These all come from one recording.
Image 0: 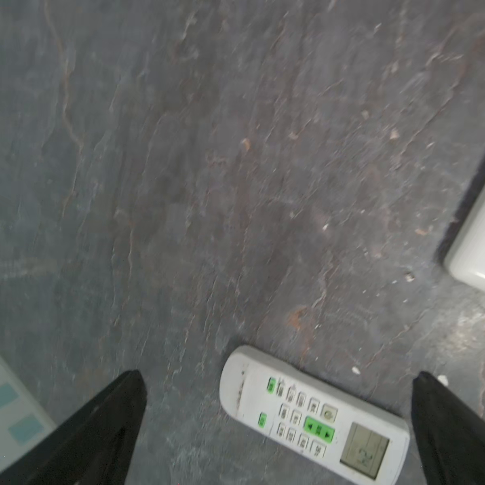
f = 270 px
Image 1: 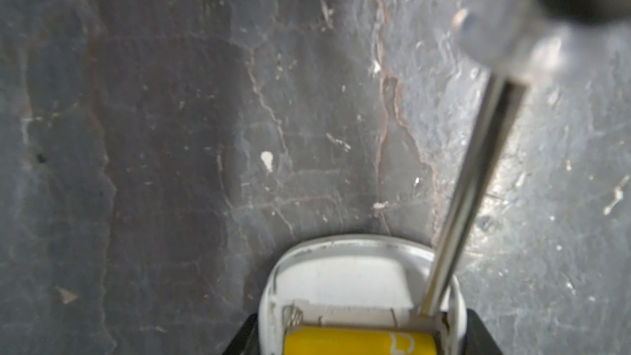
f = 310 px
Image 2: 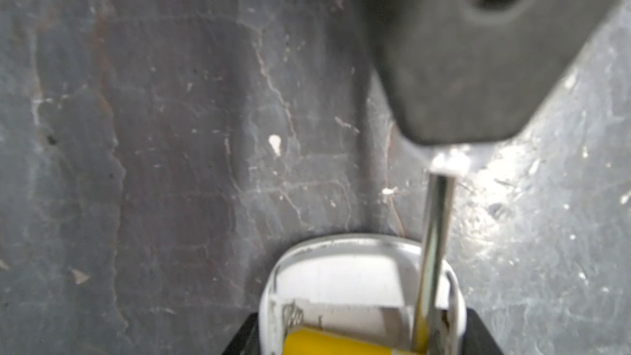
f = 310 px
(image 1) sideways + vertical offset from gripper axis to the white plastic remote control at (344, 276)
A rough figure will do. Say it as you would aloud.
Zero centimetres to the left; three centimetres up
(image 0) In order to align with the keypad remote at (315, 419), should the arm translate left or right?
Right
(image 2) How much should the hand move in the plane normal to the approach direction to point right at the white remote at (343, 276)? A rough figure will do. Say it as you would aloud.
Zero centimetres to the left; three centimetres up
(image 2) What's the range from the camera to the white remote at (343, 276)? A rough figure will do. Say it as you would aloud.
Eight centimetres
